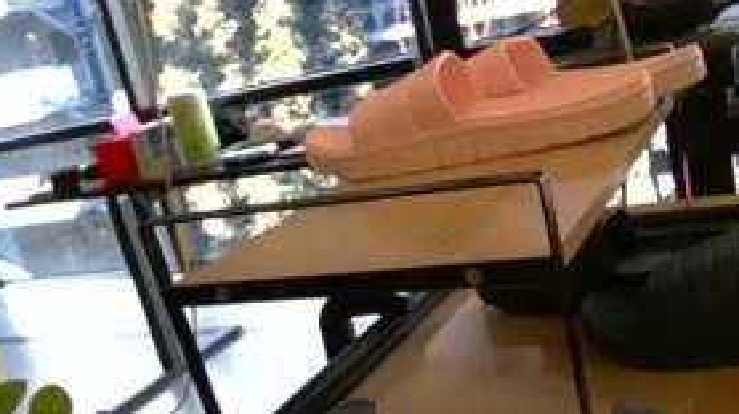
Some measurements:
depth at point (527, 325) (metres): 0.67
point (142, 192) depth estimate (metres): 2.53
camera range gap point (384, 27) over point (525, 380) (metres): 2.68
